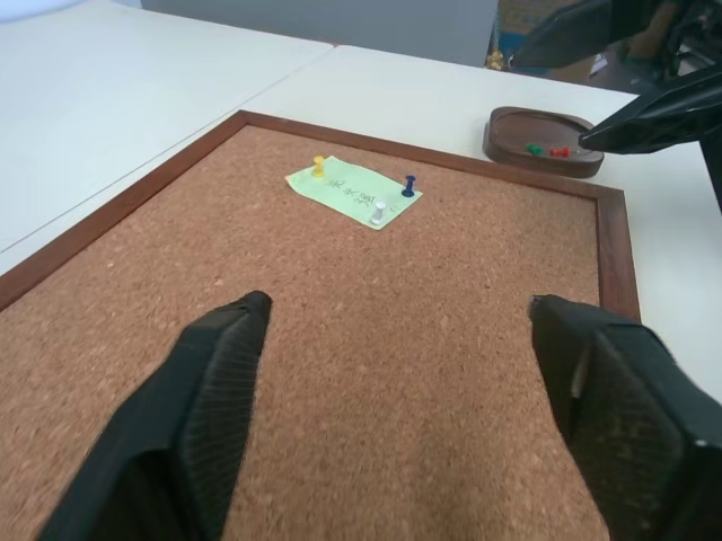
closest between the spot at (186, 154) and the spot at (429, 495):
spot at (429, 495)
the spot at (28, 362) → the spot at (429, 495) length (cm):
16.5
distance camera to the spot at (618, 353) (cm):
6.9
the spot at (421, 396) observed depth (cm):
17.4
d(the spot at (186, 154), the spot at (393, 333)) (cm):
20.1
